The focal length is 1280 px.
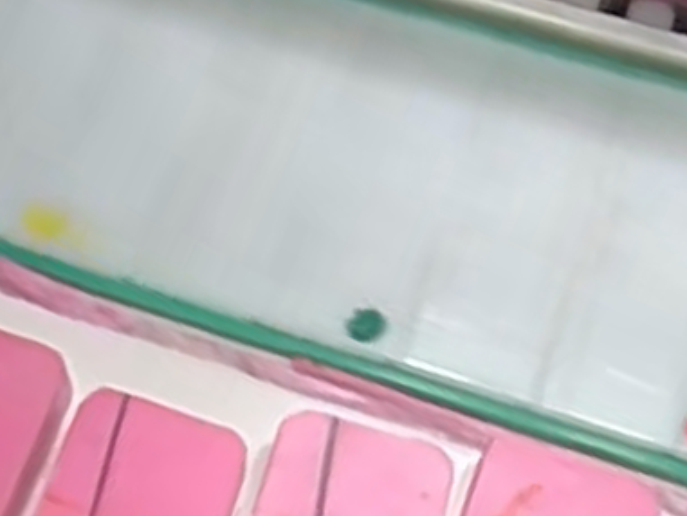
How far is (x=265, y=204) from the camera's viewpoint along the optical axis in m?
0.366

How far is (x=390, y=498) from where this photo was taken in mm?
320

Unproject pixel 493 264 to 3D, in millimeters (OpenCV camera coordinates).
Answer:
(41, 2, 360)

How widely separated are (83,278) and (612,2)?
7.47 inches

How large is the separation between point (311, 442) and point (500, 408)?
0.054 meters

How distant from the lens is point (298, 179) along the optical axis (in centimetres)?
36.9

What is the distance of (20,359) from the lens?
0.336m

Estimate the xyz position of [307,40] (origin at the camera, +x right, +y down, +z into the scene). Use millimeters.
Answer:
(-11, -66, 390)

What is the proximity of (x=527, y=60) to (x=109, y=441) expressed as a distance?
17.1cm

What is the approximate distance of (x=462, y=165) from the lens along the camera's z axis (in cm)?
37.2

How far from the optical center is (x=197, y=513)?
1.042ft

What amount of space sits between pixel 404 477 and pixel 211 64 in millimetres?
141

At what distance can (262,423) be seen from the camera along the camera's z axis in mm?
330

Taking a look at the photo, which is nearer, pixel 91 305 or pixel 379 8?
pixel 91 305

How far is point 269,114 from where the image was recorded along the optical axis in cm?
37.8

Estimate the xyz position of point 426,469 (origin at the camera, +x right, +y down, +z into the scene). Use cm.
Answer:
(2.1, 5.3, 32.4)

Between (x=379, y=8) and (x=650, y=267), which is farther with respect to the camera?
(x=379, y=8)

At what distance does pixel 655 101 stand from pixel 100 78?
0.542ft

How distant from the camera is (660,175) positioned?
37.5cm

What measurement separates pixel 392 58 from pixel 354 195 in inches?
1.93

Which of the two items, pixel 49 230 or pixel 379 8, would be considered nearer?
pixel 49 230
